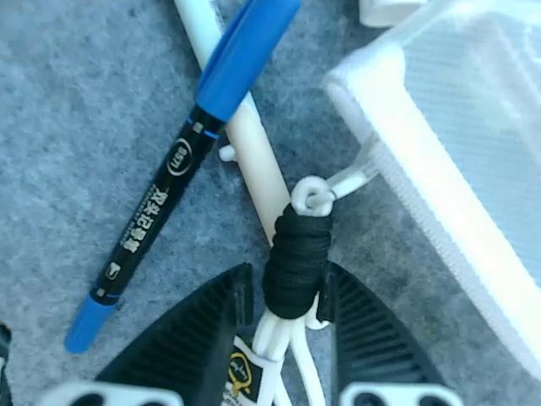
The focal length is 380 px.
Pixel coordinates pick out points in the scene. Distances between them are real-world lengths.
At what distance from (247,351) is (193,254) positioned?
38 millimetres

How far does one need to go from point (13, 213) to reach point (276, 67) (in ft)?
0.349

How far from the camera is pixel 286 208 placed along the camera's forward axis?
4.59 inches

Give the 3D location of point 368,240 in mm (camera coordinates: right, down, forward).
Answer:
(30, 13, 132)

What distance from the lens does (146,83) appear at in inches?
5.11

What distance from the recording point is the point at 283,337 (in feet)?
0.407

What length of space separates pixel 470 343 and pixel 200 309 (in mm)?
96

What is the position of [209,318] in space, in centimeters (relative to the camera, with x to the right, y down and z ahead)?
(-1.9, 3.0, 10.0)

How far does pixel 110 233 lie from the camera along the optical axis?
0.446 ft

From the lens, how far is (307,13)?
12.5cm

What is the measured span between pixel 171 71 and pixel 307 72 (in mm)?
46

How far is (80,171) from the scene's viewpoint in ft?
0.439

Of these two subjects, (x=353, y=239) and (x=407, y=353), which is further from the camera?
(x=353, y=239)

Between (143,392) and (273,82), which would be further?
(273,82)

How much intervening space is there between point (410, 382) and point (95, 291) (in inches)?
3.94

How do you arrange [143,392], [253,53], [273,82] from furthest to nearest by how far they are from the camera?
1. [273,82]
2. [253,53]
3. [143,392]

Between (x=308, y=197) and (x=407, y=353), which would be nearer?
(x=407, y=353)

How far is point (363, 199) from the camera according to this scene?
0.131m

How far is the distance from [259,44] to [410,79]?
0.051m

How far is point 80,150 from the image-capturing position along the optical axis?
0.436 ft

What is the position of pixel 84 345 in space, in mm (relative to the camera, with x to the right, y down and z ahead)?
(-69, 50, 135)

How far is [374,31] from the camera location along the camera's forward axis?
0.125 metres

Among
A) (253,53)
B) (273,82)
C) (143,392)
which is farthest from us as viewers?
(273,82)
